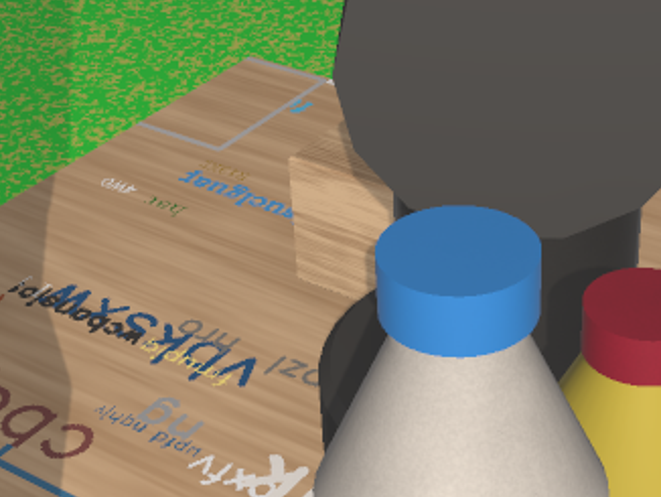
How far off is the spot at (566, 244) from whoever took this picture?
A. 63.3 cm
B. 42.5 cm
B.
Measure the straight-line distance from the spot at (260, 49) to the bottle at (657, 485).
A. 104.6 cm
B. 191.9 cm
B.
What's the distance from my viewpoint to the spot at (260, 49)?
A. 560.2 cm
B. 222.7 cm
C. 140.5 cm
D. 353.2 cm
B.
